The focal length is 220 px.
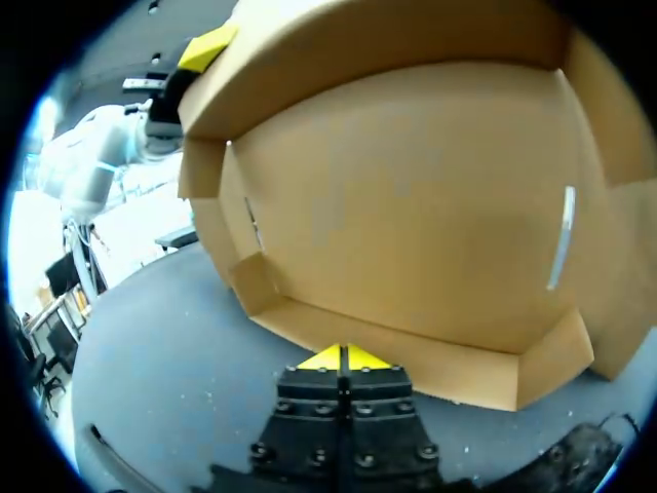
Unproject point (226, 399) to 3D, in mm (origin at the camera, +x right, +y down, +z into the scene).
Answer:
(-63, 73, 86)

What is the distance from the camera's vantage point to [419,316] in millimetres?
111

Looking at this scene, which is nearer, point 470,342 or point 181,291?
point 470,342

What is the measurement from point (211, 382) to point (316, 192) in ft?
0.426

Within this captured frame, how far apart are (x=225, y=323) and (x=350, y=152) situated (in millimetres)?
158

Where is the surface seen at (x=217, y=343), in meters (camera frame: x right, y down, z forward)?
(-0.093, 0.059, 0.131)

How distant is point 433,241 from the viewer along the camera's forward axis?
9.0cm

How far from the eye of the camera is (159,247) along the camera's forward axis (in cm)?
173.3

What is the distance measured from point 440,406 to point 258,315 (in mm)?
146

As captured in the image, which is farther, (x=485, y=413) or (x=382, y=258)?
(x=382, y=258)

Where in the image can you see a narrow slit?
(564, 238)

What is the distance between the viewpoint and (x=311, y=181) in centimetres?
11.7

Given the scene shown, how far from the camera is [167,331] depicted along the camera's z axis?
14.3cm

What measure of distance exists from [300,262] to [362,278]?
2.06 inches

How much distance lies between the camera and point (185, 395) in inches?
3.26

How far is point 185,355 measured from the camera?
0.380 ft

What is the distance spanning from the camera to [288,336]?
132mm

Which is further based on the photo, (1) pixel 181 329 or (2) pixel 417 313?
(1) pixel 181 329
